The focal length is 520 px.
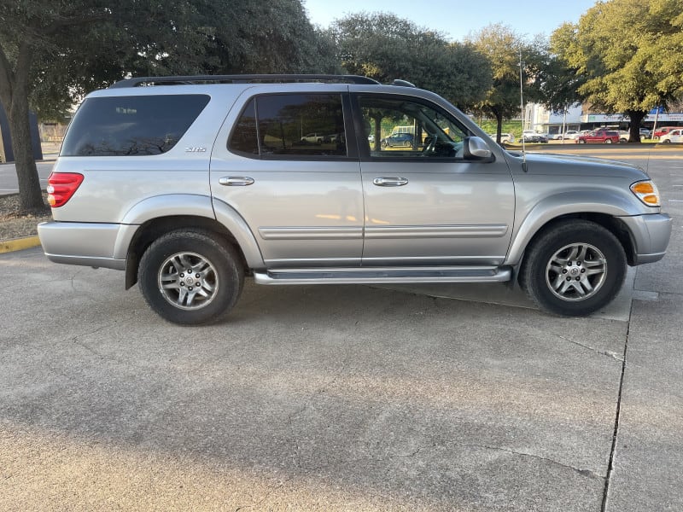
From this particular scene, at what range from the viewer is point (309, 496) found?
2.41 m

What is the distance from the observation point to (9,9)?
25.4ft

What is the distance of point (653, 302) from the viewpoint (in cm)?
502

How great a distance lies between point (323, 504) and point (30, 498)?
4.47ft

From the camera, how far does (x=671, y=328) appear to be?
434 cm

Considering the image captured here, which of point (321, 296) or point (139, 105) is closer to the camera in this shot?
point (139, 105)

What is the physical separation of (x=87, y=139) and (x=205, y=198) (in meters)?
1.14

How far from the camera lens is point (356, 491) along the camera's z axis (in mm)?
2439

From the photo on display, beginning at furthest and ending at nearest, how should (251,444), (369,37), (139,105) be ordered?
1. (369,37)
2. (139,105)
3. (251,444)

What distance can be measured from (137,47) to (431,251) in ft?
26.1

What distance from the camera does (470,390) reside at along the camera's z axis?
3363 millimetres

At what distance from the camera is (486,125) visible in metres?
56.8

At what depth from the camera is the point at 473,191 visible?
14.3 ft

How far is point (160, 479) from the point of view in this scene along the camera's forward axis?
254 cm

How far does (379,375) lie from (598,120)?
3387 inches

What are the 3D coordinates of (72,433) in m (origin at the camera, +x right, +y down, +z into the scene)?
(-1.52, 1.00, 2.95)

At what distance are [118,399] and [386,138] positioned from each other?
2911 millimetres

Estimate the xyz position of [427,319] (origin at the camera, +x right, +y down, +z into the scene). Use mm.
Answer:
(766, 568, 4664)

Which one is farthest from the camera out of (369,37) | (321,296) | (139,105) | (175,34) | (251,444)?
(369,37)

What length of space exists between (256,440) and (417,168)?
2.54 m

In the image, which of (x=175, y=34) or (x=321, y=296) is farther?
(x=175, y=34)

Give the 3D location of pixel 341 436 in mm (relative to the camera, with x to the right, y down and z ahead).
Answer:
(-2, 997, 2883)

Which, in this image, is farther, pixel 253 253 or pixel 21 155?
pixel 21 155
